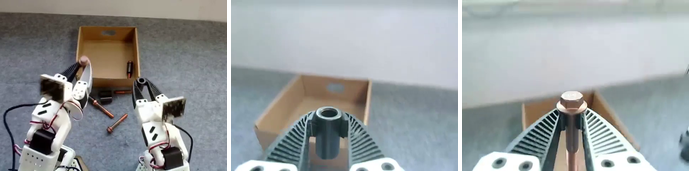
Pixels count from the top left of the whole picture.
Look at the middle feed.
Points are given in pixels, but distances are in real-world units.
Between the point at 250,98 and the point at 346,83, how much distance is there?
11.33 inches

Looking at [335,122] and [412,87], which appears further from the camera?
[412,87]

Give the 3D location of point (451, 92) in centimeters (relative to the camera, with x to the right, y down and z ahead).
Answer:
(29.2, 2.0, 45.2)

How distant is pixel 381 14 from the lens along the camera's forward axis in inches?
15.66

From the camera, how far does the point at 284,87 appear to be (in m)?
0.513

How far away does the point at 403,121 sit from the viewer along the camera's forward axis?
363 mm

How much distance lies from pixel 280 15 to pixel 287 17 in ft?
0.082

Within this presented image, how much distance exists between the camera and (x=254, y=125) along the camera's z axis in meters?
0.262

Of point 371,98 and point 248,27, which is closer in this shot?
point 371,98

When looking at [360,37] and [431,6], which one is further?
[360,37]

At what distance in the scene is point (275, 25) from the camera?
0.492m

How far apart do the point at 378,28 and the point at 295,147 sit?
394 millimetres

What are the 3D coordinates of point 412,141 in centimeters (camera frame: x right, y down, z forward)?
(12.9, 11.0, 31.7)

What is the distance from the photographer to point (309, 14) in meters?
0.444

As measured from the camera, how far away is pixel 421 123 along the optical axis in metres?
0.356

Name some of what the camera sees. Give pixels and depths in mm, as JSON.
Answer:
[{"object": "dark sleeve", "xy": [326, 139], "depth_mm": 113}]

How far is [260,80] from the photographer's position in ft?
1.812

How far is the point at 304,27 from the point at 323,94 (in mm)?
206
